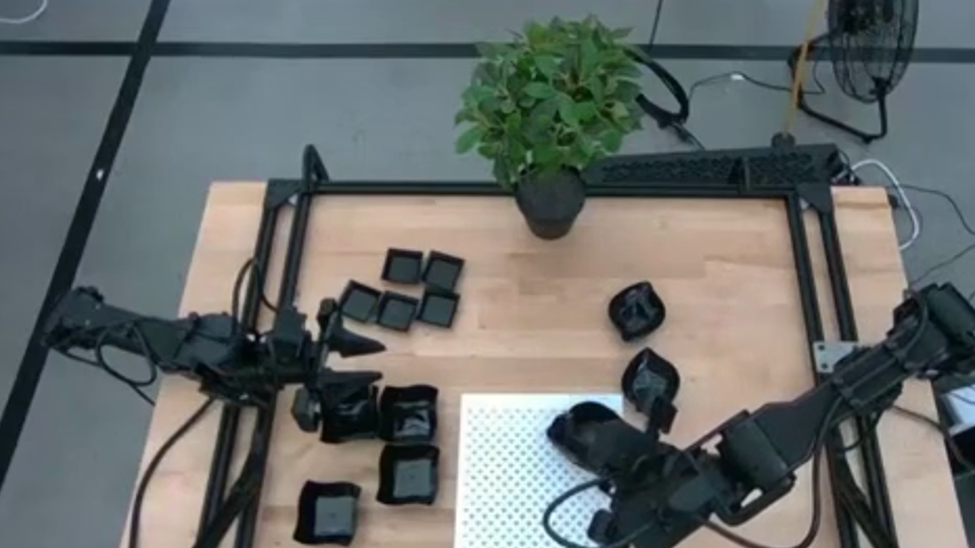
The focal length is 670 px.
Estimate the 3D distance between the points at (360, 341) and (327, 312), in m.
0.06
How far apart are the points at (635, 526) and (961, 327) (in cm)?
37.9
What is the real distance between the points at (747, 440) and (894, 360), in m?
0.15
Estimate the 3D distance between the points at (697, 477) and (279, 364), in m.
0.52
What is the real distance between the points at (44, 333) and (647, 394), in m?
0.82
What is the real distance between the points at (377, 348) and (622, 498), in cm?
37.3
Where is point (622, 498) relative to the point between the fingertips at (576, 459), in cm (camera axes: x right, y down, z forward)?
4.5, 2.2, -8.2
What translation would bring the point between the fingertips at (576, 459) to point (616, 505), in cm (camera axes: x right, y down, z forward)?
3.7, 2.7, -8.7
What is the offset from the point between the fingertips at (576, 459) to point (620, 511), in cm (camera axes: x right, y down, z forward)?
4.1, 3.3, -8.9
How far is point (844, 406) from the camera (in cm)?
61.0
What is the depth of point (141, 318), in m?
0.88
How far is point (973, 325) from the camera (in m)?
0.66
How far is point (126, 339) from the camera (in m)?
0.87
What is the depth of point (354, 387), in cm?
84.9
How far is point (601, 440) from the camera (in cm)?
68.4
